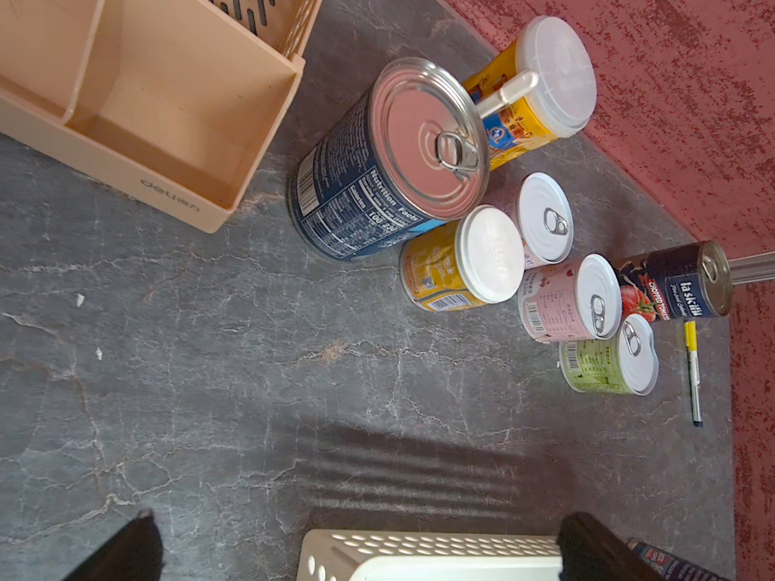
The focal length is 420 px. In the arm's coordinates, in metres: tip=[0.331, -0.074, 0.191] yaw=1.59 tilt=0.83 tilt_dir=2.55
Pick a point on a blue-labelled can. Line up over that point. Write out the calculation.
Blue-labelled can: pixel (394, 173)
Where the gripper would land: (195, 441)
Error right in the image: about 0.066 m
Error up in the image: about 0.130 m
Image right, in the arm's axes = (cos(yaw), sin(yaw)) = (cos(1.59), sin(1.59)) = (-0.019, 1.000)
Image up, in the arm's axes = (-sin(yaw), cos(yaw)) = (-1.000, -0.019)
Move = error right * image right + error up * image up = 0.066 * (-0.019, 1.000) + 0.130 * (-1.000, -0.019) = (-0.131, 0.064) m
Target = tip + move = (0.331, -0.074) + (-0.131, 0.064) = (0.200, -0.010) m
Distance to move = sqrt((-0.131)^2 + 0.064^2) = 0.146 m
Lined up already (within 0.02 m)? 0.146 >= 0.02, so no
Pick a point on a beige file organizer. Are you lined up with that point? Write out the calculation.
Beige file organizer: pixel (50, 32)
Where the gripper would land: (195, 441)
Error right in the image: about -0.087 m
Error up in the image: about 0.191 m
Image right, in the arm's axes = (cos(yaw), sin(yaw)) = (cos(1.59), sin(1.59)) = (-0.019, 1.000)
Image up, in the arm's axes = (-sin(yaw), cos(yaw)) = (-1.000, -0.019)
Move = error right * image right + error up * image up = -0.087 * (-0.019, 1.000) + 0.191 * (-1.000, -0.019) = (-0.189, -0.091) m
Target = tip + move = (0.331, -0.074) + (-0.189, -0.091) = (0.142, -0.165) m
Distance to move = sqrt((-0.189)^2 + (-0.091)^2) = 0.210 m
Lined up (within 0.02 m)? 0.210 >= 0.02, so no
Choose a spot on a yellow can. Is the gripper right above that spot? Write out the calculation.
Yellow can: pixel (464, 260)
Where the gripper would land: (195, 441)
Error right in the image: about 0.154 m
Error up in the image: about 0.108 m
Image right, in the arm's axes = (cos(yaw), sin(yaw)) = (cos(1.59), sin(1.59)) = (-0.019, 1.000)
Image up, in the arm's axes = (-sin(yaw), cos(yaw)) = (-1.000, -0.019)
Move = error right * image right + error up * image up = 0.154 * (-0.019, 1.000) + 0.108 * (-1.000, -0.019) = (-0.111, 0.152) m
Target = tip + move = (0.331, -0.074) + (-0.111, 0.152) = (0.220, 0.078) m
Distance to move = sqrt((-0.111)^2 + 0.152^2) = 0.188 m
Lined up (within 0.02 m)? 0.188 >= 0.02, so no
